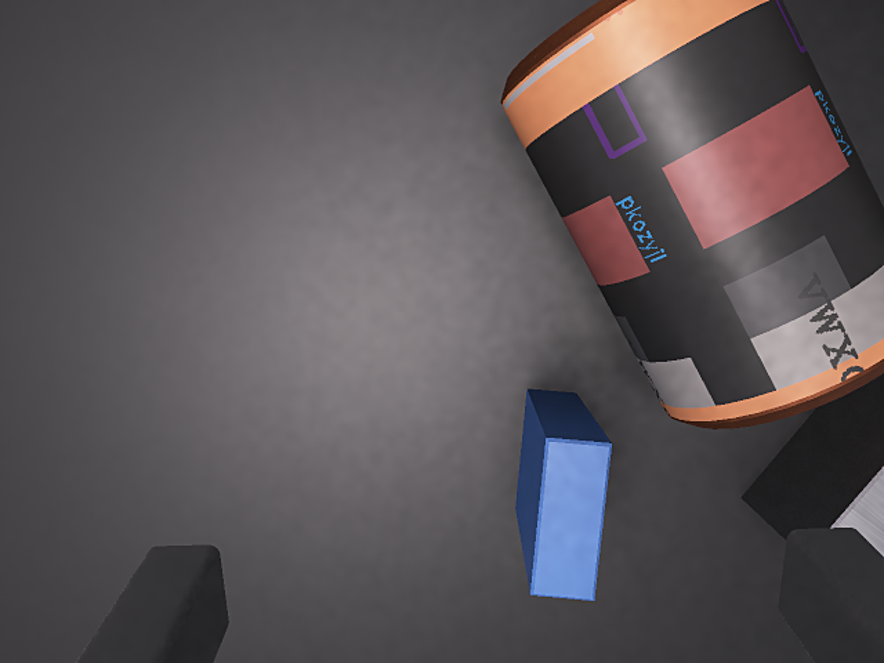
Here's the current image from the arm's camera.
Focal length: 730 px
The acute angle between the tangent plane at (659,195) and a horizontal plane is 30 degrees.
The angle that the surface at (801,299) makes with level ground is 2 degrees.
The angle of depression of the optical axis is 83 degrees.
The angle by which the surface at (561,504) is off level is 0 degrees.
